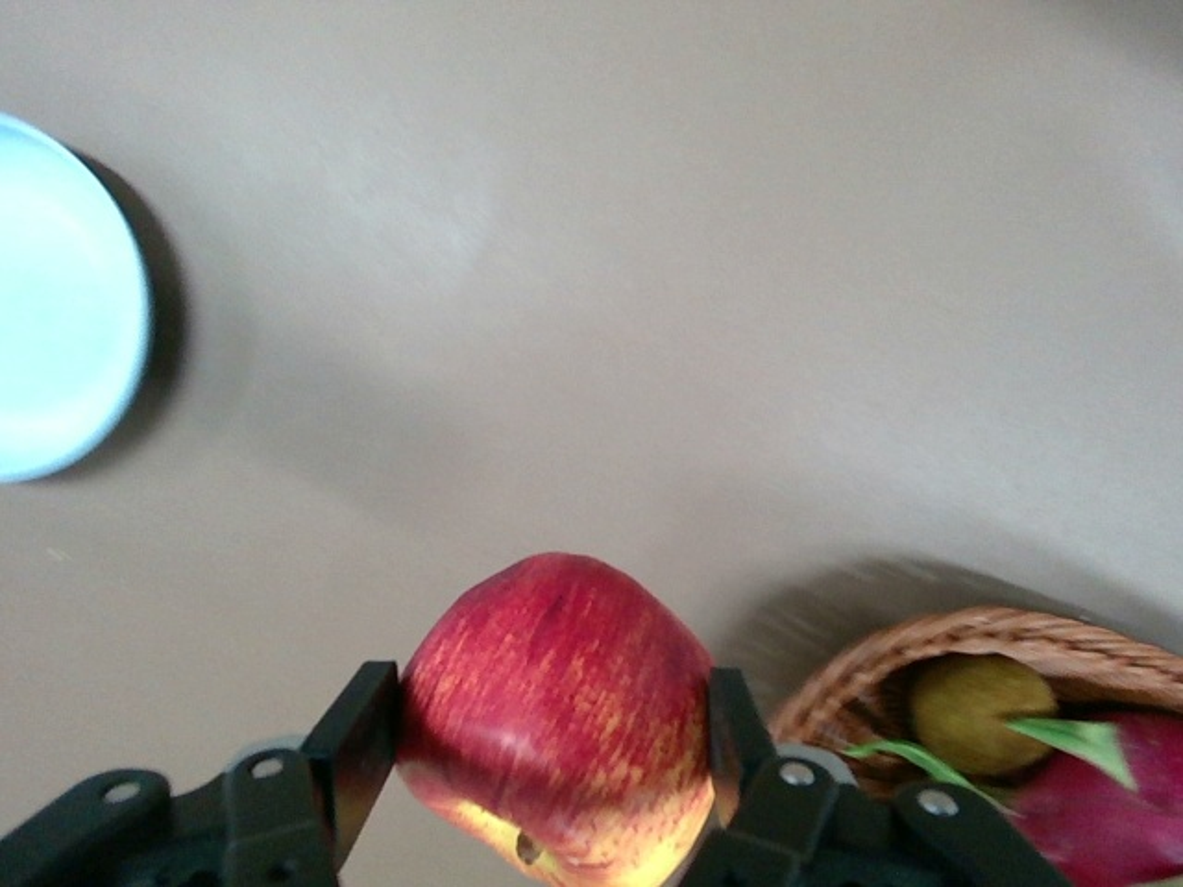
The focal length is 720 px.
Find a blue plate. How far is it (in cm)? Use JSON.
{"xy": [76, 300], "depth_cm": 40.7}
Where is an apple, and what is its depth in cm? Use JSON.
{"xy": [551, 738], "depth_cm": 12.6}
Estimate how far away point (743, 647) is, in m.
0.413
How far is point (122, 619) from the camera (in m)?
0.433
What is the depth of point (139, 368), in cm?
38.7
